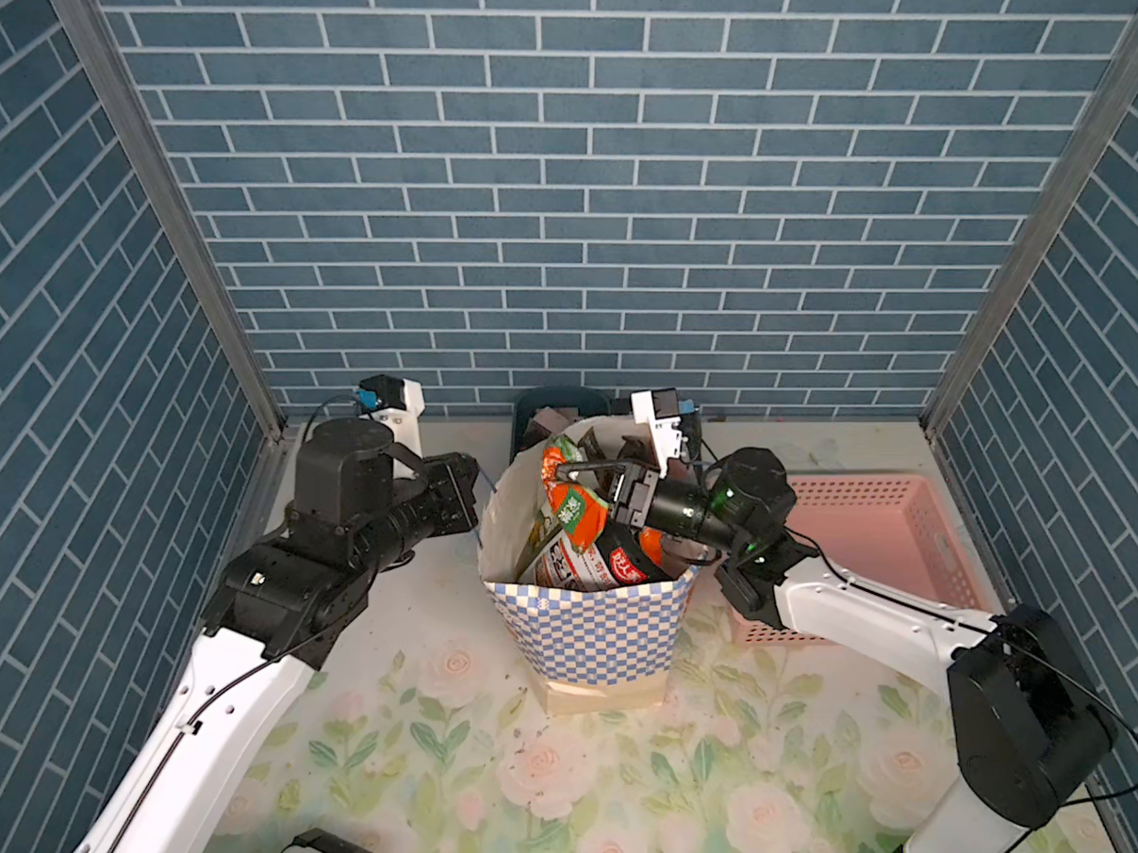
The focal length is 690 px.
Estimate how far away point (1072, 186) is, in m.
0.926
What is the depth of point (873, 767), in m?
0.857
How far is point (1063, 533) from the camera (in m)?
0.952
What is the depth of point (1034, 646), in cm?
48.4
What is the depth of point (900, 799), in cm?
84.0
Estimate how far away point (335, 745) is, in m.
0.869
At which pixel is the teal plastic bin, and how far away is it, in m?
(557, 396), 1.209 m
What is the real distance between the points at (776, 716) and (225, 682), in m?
0.692
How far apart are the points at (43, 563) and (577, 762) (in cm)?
63.4
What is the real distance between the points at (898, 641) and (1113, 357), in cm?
59.9
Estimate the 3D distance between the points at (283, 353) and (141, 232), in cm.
28.9
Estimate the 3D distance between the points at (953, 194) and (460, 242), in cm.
69.2
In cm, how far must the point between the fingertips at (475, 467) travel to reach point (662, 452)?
18.8
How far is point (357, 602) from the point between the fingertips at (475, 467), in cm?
22.9
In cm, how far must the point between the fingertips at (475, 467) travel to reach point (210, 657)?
31.3
